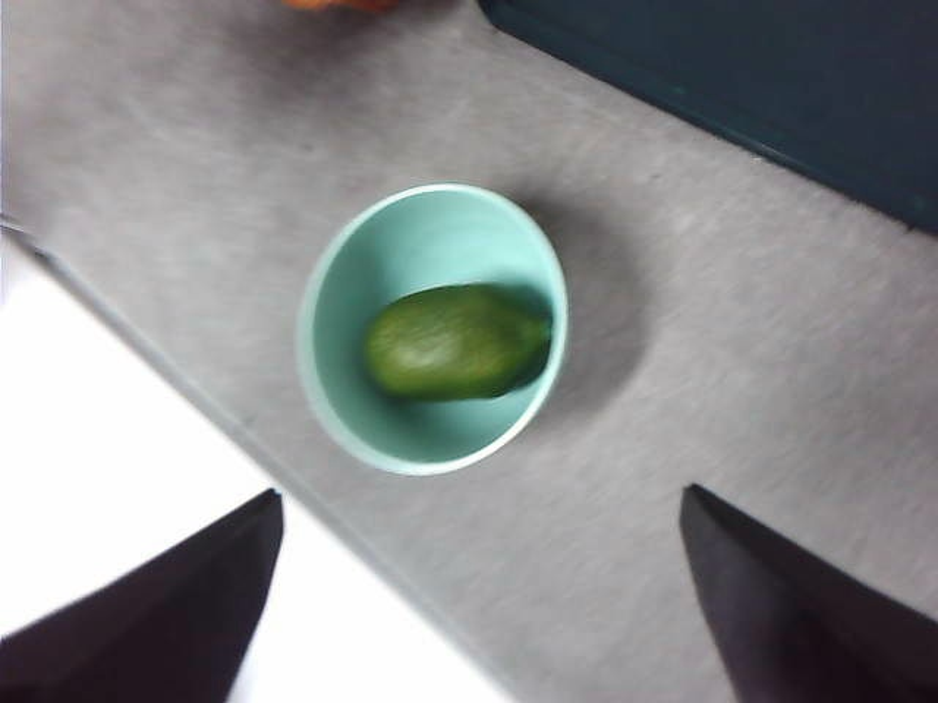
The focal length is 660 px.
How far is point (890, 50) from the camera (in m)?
0.27
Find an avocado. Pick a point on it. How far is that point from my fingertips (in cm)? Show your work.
Where the fingertips would meet: at (486, 508), depth ≈ 12.3 cm
Avocado: at (453, 340), depth ≈ 28.1 cm
Ahead = object depth − fingertip depth = 28.1 − 12.3 = 15.8 cm
Right of the fingertips ≈ -1.3 cm
Down from the fingertips ≈ -3.4 cm
Distance = √(ahead² + right² + down²) = √(15.8² + (-1.3)² + (-3.4)²) = 16.2 cm
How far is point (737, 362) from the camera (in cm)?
28.1
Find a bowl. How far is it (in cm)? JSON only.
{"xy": [427, 226], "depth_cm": 30.6}
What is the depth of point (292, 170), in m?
0.39
